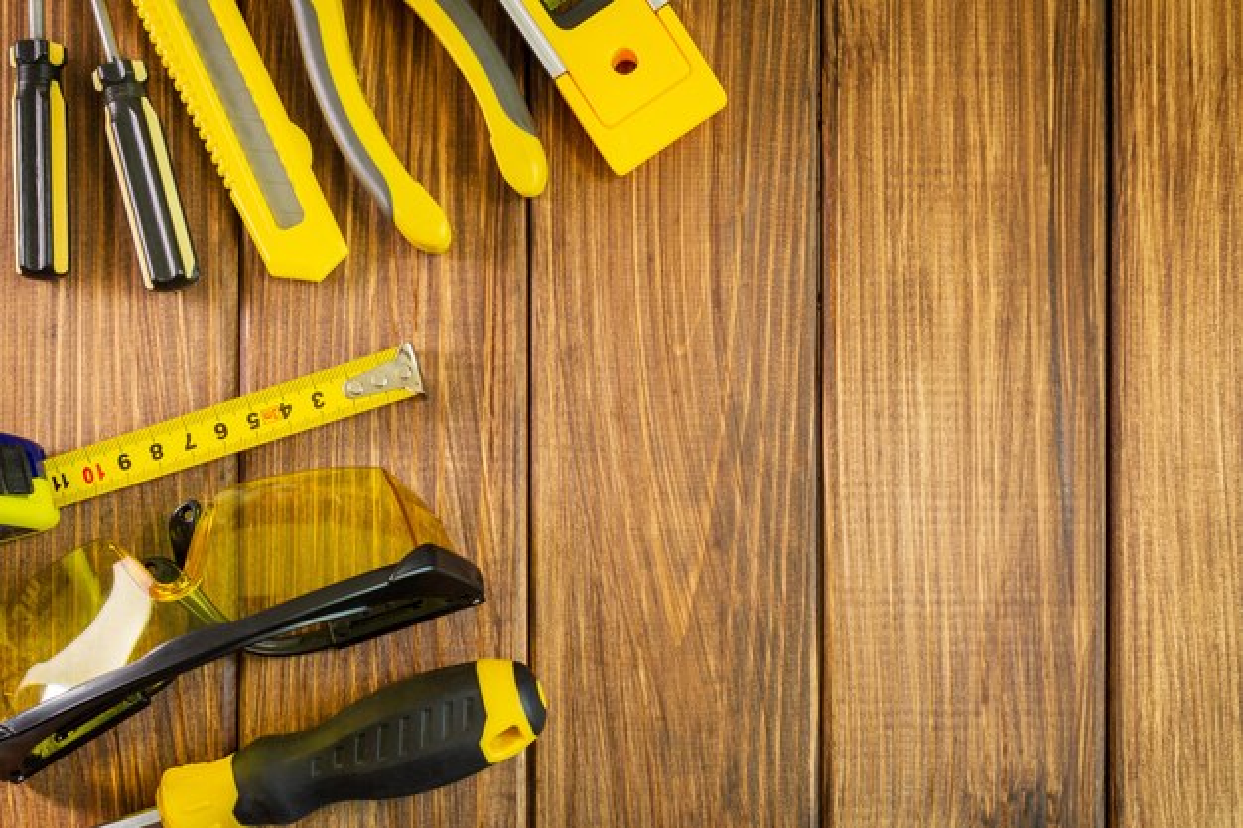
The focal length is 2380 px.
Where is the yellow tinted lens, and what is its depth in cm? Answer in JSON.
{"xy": [304, 535], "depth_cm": 68.8}
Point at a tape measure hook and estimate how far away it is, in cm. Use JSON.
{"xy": [388, 376], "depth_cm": 69.7}
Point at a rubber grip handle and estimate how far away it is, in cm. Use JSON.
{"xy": [40, 159], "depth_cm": 68.9}
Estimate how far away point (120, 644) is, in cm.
66.9
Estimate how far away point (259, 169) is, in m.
0.686
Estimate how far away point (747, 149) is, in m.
0.709
